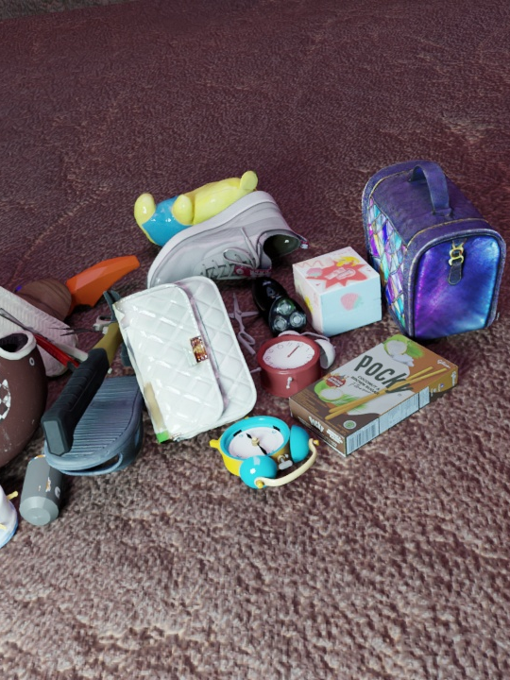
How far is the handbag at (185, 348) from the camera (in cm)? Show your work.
Opposite edges: (164, 283), (212, 430)
True span across the view ≈ 19.2 cm
Apparent span = √((212 − 164)² + (430 − 283)²) = 155 px
Focal length ≈ 870 px
Depth = focal length × true span / apparent span = 870 × 19.2 / 155 = 107.8 cm
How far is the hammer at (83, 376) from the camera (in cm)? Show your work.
Opposite edges: (113, 313), (49, 447)
True span across the view ≈ 17.9 cm
Apparent span = √((113 − 49)² + (447 − 313)²) = 148 px
Depth = focal length × true span / apparent span = 870 × 17.9 / 148 = 105.2 cm
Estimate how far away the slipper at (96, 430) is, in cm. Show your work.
Opposite edges: (48, 463), (136, 378)
True span across the view ≈ 15.0 cm
Apparent span = √((136 − 48)² + (463 − 378)²) = 122 px
Depth = focal length × true span / apparent span = 870 × 15.0 / 122 = 107.0 cm
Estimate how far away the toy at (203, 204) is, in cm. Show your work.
Opposite edges: (144, 234), (254, 171)
True span across the view ≈ 21.1 cm
Apparent span = √((254 − 144)² + (234 − 171)²) = 127 px
Depth = focal length × true span / apparent span = 870 × 21.1 / 127 = 144.5 cm
